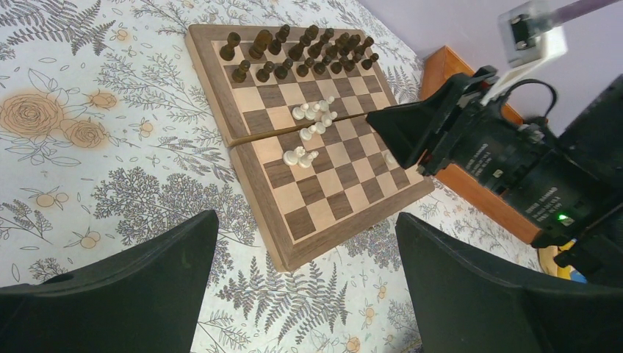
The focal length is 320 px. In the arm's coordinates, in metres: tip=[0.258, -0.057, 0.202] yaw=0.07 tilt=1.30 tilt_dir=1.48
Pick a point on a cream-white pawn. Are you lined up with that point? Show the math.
Cream-white pawn: at (292, 156)
Spot straight below the gripper: (208, 263)
Gap right in the image ≈ 0.072 m
Gap up in the image ≈ 0.121 m
Image right, in the arm's axes = (cos(yaw), sin(yaw)) = (cos(0.07), sin(0.07)) = (0.998, 0.070)
Image up, in the arm's axes = (-sin(yaw), cos(yaw)) = (-0.070, 0.998)
Move = gap right × image right + gap up × image up = 0.072 × (0.998, 0.070) + 0.121 × (-0.070, 0.998) = (0.063, 0.126) m
Goal = tip + move = (0.258, -0.057) + (0.063, 0.126) = (0.321, 0.069) m
Distance to move = √(0.063² + 0.126²) = 0.141 m
Lined up (within 0.02 m)? 0.141 ≥ 0.02, so no
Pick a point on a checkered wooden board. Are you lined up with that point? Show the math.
Checkered wooden board: at (252, 104)
Spot straight below the gripper: (208, 263)
Gap right in the image ≈ 0.020 m
Gap up in the image ≈ 0.175 m
Image right, in the arm's axes = (cos(yaw), sin(yaw)) = (cos(0.07), sin(0.07)) = (0.998, 0.070)
Image up, in the arm's axes = (-sin(yaw), cos(yaw)) = (-0.070, 0.998)
Move = gap right × image right + gap up × image up = 0.020 × (0.998, 0.070) + 0.175 × (-0.070, 0.998) = (0.008, 0.176) m
Goal = tip + move = (0.258, -0.057) + (0.008, 0.176) = (0.266, 0.119) m
Distance to move = √(0.008² + 0.176²) = 0.176 m
Lined up (within 0.02 m)? 0.176 ≥ 0.02, so no
